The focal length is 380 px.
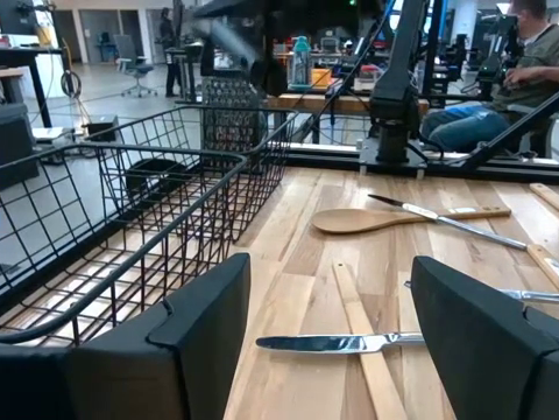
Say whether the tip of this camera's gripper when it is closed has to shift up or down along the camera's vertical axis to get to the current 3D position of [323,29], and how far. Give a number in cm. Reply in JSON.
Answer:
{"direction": "up", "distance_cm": 24.4}

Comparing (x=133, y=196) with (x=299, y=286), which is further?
(x=133, y=196)

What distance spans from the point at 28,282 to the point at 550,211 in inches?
27.41

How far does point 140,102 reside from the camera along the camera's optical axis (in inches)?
175.22

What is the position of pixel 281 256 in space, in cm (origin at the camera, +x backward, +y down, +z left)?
(-45.7, 5.6, -0.3)

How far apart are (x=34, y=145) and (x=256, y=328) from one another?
3853 millimetres

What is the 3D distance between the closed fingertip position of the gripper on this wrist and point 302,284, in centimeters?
29.9

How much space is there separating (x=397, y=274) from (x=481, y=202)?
28.1cm

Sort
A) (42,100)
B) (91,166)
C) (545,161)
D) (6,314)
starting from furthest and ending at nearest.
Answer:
(42,100) > (91,166) > (545,161) > (6,314)

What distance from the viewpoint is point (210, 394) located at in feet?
0.240

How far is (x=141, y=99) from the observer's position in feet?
14.740

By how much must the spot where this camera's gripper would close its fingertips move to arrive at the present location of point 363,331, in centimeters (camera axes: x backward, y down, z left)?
(-21.8, 8.7, -5.9)

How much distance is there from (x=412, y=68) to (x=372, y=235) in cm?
35.7

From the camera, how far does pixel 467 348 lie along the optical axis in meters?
0.076

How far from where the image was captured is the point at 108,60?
5.040m

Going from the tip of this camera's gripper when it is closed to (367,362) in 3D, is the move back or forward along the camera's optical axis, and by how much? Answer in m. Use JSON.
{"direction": "forward", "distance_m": 0.184}

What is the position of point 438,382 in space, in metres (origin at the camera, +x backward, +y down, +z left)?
(-0.279, 0.131, -0.122)

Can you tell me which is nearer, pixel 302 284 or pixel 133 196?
pixel 302 284

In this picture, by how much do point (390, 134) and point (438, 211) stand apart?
0.702 feet

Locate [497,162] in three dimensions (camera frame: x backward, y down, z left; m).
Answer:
(-0.720, -0.093, -0.432)

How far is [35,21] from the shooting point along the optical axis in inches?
141.43

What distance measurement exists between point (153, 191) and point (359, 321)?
40.1 centimetres

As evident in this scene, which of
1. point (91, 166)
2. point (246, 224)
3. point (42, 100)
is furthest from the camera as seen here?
point (42, 100)

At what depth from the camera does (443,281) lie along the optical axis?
85mm

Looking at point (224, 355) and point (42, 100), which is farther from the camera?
point (42, 100)

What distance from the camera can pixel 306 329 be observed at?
337 millimetres

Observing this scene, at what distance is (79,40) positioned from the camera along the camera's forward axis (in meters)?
4.791
